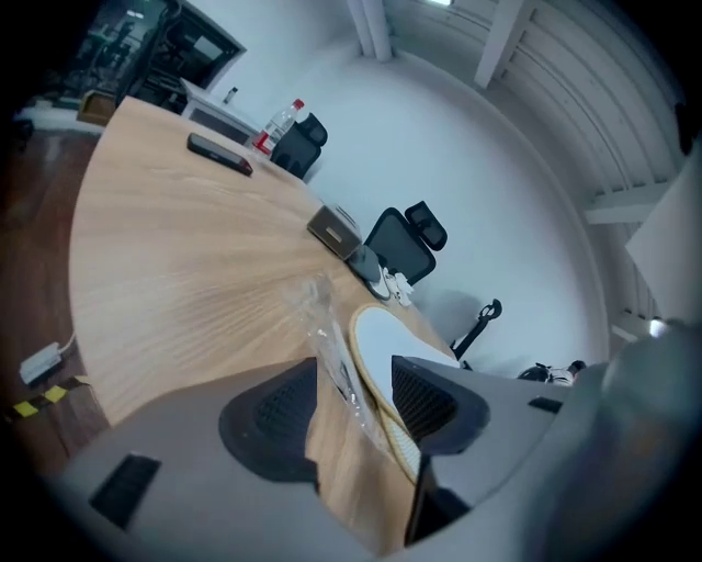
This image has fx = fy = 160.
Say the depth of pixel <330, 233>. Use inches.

14.1

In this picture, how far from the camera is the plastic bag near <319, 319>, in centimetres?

18.9

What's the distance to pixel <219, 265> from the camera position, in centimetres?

12.7

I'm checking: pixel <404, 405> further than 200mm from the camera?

no

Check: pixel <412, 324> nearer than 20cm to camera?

no

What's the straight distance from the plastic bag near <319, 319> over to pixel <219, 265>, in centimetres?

11.9

